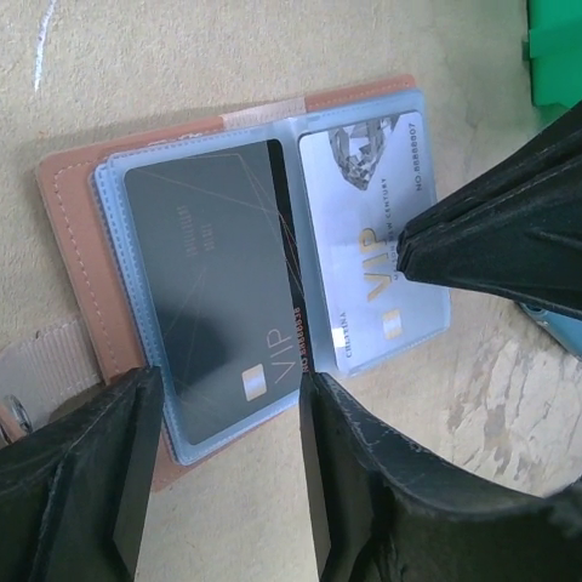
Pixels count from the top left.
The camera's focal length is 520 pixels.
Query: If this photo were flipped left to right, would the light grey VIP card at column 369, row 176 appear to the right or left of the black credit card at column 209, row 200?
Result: left
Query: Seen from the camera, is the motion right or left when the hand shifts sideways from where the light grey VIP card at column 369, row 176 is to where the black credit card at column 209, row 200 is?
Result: left
